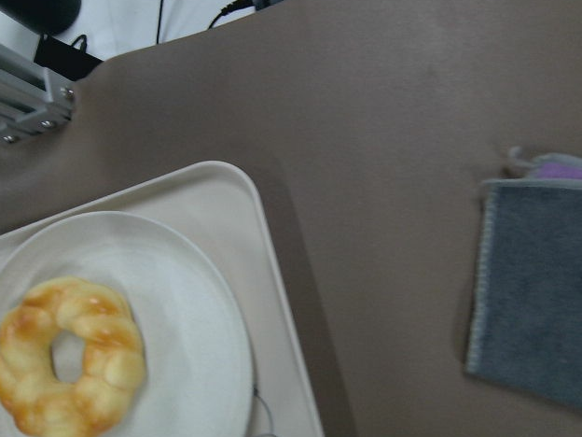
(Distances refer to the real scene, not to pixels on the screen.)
Going straight from the spot at x=209, y=80 to the spot at x=464, y=214 covers 0.19 m.
The segment joining the spot at x=321, y=54 and the spot at x=89, y=147 has a length of 0.18 m.
The vector from the spot at x=437, y=270 to the spot at x=534, y=362 has a length of 0.07 m.
Of the spot at x=321, y=54 and the spot at x=534, y=362, the one in front from the camera's view is the spot at x=534, y=362.
